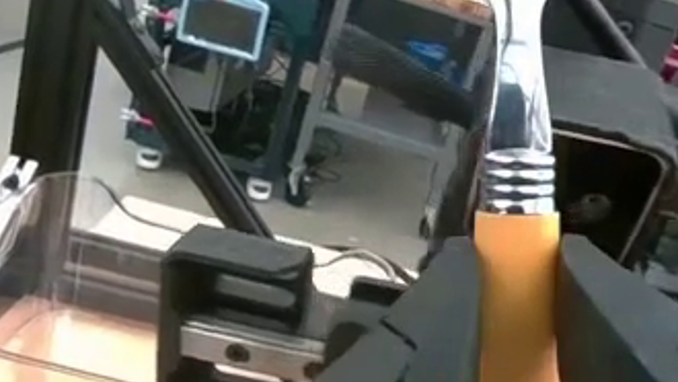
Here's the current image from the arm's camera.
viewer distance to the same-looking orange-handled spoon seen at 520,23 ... 9.9 cm
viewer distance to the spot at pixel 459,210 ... 20.2 cm
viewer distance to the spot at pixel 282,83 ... 276.5 cm
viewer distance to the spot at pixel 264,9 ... 245.8 cm
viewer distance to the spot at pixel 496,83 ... 10.0 cm
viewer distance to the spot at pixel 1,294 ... 47.7 cm
